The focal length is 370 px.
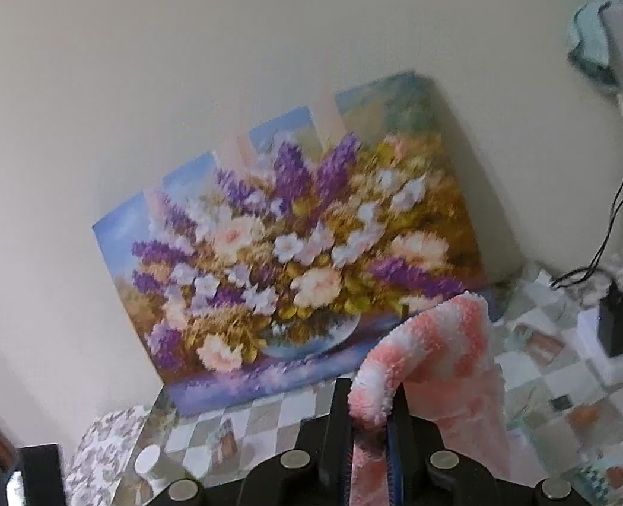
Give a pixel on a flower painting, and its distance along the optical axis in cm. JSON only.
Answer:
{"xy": [298, 254], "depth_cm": 52.7}

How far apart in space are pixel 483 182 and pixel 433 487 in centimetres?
54.4

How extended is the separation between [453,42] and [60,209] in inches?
30.20

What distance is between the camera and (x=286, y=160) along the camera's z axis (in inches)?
20.01

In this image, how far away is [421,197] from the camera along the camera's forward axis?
1.592ft

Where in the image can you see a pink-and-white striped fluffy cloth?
(435,349)

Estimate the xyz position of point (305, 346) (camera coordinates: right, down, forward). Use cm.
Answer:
(-1.1, 14.4, 54.9)

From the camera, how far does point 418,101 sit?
0.46 m

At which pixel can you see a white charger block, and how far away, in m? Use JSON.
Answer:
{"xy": [617, 369], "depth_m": 0.284}

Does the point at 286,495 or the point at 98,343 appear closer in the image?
the point at 286,495

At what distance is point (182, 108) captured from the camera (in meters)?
0.54

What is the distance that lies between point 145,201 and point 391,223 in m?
0.39

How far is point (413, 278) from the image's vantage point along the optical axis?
0.50m

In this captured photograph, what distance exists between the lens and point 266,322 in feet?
1.82

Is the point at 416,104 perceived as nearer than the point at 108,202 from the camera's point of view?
Yes

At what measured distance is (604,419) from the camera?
26.2cm

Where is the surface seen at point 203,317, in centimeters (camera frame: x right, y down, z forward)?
(-17.9, 10.1, 57.1)

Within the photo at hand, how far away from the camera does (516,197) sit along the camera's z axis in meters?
0.52

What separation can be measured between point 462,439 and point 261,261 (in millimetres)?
445

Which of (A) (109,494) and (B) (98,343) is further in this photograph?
(B) (98,343)
